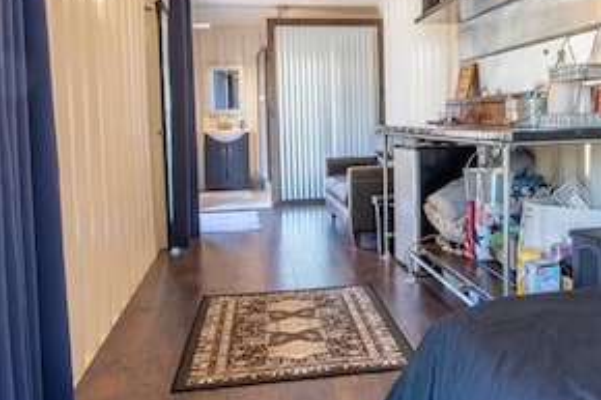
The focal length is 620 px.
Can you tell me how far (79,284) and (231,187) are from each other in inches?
274

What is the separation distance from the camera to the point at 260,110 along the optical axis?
9696 millimetres

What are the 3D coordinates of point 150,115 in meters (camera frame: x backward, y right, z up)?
(-5.47, -1.24, 0.74)

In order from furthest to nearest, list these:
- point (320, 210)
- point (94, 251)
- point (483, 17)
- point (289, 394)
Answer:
point (320, 210), point (483, 17), point (94, 251), point (289, 394)

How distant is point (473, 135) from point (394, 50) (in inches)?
166

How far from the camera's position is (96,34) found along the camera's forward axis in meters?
3.40

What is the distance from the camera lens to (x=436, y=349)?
5.55 ft

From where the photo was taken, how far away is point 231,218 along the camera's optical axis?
723cm

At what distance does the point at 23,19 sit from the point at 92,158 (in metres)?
1.81

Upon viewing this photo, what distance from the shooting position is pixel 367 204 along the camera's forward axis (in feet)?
17.8

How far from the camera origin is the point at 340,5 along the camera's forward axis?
7.97m

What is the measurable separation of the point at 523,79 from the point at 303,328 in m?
2.03

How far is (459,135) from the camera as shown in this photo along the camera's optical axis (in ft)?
9.96

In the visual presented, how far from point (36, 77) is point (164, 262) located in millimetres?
3767

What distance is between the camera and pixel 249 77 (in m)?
9.72

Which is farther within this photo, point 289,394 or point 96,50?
point 96,50

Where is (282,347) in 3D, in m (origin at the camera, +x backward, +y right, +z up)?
(-3.16, -0.07, -0.71)

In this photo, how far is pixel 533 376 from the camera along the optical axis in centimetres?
127

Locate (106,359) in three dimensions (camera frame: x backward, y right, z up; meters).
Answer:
(-3.20, -0.89, -0.74)

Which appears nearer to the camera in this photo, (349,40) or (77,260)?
(77,260)

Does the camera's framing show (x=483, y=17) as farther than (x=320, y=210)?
No

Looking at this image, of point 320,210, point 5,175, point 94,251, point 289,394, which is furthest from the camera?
point 320,210

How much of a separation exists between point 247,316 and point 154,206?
217 cm
